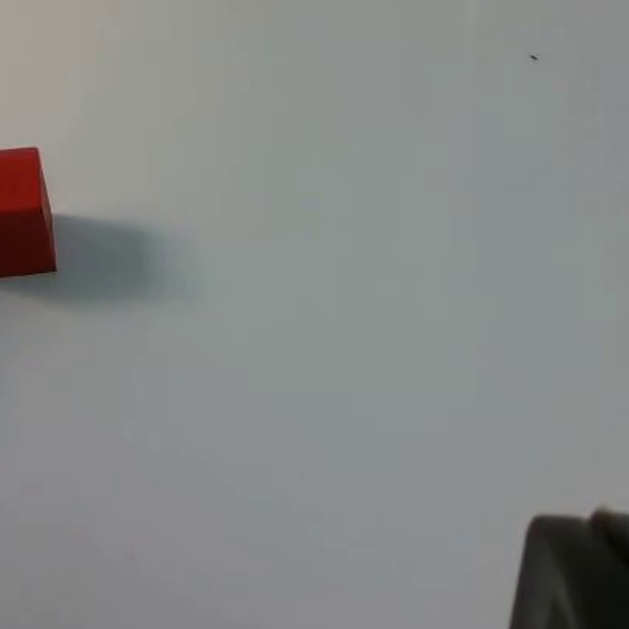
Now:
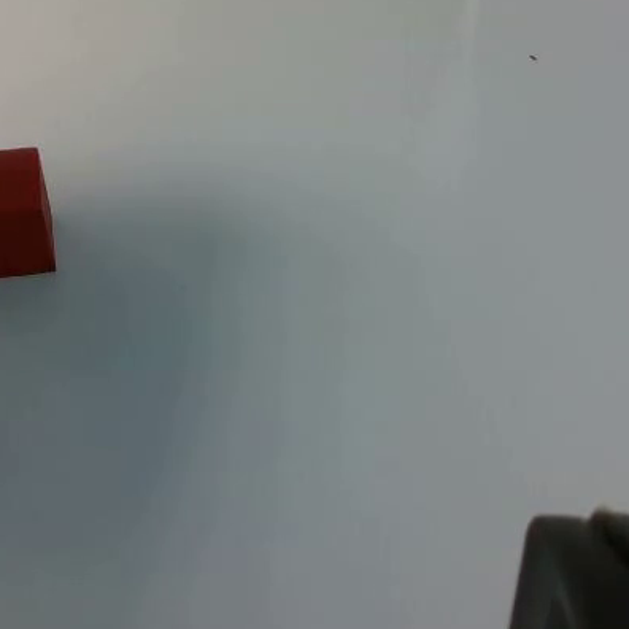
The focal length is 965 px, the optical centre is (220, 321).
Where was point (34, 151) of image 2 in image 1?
[34, 151]
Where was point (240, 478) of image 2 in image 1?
[240, 479]
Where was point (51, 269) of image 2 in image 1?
[52, 269]
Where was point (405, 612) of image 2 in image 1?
[405, 613]
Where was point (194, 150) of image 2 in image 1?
[194, 150]
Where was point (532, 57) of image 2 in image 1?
[533, 57]
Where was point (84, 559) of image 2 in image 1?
[85, 560]
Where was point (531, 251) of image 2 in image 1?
[530, 252]
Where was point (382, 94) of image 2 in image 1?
[381, 94]
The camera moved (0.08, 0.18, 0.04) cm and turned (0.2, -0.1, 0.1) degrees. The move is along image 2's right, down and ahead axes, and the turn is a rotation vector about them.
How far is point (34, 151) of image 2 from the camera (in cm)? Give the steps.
Same point in image 1: (34, 151)
Lens distortion: small
Corrected for the turn = (34, 151) rotated by (-0.2, 0.1, -0.1) degrees = (36, 155)
Shift in y = 155 - 151 = 4 px, too small to triangulate
Depth ≈ 51.9 cm
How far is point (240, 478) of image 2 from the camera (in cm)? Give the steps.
Same point in image 1: (240, 479)
Lens distortion: small
Corrected for the turn = (240, 479) rotated by (-0.2, 0.1, -0.1) degrees = (242, 482)
Shift in y = 482 - 478 = 4 px, too small to triangulate
Depth ≈ 44.1 cm
